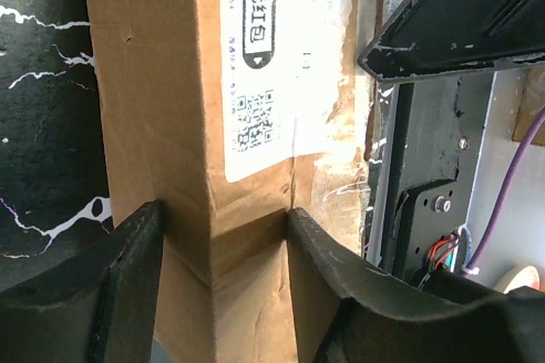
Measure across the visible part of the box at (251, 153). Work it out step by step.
Real size ≈ 9.3 cm
Opposite edges: (106, 153), (363, 153)
Size in pixels = 363 - 106 = 257 px
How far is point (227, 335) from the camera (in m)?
0.135
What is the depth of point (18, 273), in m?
0.160
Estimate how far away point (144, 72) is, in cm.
12.5
